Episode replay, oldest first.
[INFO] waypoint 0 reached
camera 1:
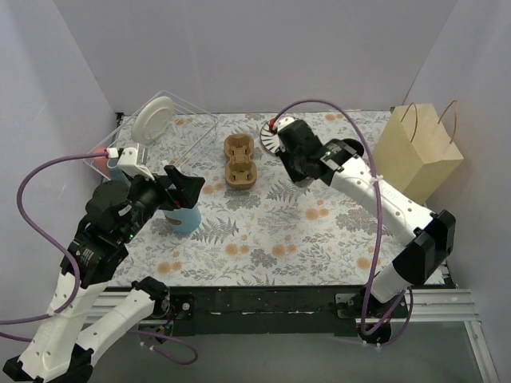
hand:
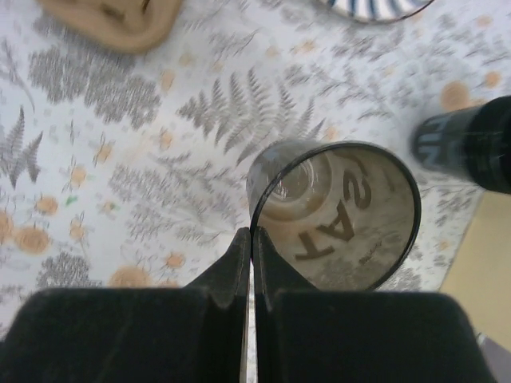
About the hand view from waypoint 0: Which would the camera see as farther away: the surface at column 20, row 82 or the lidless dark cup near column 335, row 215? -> surface at column 20, row 82
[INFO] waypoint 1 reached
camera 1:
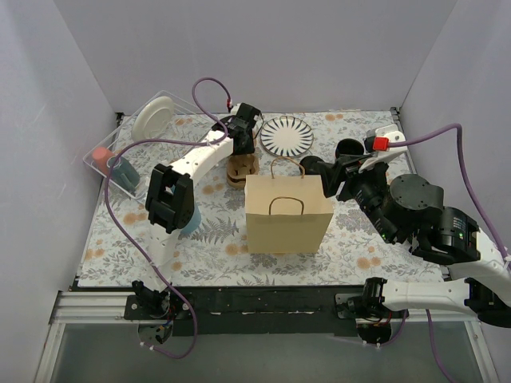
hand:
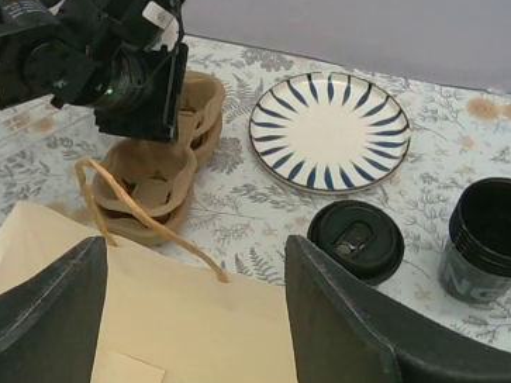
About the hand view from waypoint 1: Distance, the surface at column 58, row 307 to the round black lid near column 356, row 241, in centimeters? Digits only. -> 44.8
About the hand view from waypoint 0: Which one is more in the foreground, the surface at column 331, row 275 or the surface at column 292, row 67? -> surface at column 331, row 275
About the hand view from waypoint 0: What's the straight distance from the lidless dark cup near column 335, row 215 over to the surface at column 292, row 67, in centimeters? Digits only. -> 19.2
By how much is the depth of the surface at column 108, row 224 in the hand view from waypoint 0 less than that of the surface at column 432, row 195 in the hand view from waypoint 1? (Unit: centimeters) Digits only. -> 35.7
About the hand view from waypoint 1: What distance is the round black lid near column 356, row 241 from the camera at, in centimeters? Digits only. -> 52.5
